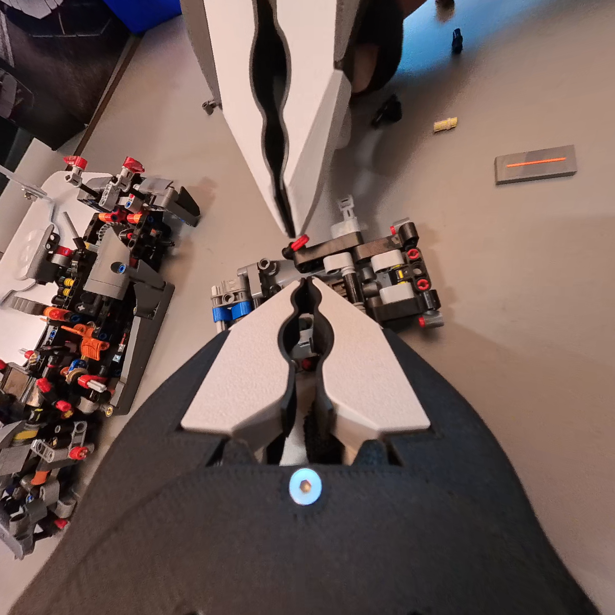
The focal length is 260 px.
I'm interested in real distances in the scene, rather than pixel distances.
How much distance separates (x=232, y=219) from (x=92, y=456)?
208 mm

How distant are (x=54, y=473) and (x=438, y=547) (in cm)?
25.6

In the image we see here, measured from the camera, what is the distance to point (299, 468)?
0.171 ft

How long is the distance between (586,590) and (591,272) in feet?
0.399

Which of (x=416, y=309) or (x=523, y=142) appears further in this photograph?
(x=523, y=142)

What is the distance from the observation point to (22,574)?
186 mm

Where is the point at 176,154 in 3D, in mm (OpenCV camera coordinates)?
(-132, -153, 258)

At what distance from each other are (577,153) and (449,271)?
0.276 ft

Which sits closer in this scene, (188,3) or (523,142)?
(188,3)

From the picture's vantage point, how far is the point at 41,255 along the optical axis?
20.6 centimetres

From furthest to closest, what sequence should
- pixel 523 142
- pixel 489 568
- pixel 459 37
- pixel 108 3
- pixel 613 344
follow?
pixel 108 3, pixel 459 37, pixel 523 142, pixel 613 344, pixel 489 568

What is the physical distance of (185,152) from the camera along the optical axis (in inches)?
9.99

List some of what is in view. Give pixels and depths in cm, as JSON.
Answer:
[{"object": "tan pin", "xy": [446, 125], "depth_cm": 15.5}, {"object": "large car chassis", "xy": [100, 282], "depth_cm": 16.9}, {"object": "red pin", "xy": [299, 242], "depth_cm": 14.2}]

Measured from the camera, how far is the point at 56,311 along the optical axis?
6.78 inches

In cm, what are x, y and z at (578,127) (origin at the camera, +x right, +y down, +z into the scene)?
(13.9, -9.2, 13.2)

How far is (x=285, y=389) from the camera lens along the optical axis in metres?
0.073

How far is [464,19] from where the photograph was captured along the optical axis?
175 millimetres

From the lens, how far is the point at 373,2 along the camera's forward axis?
0.332ft
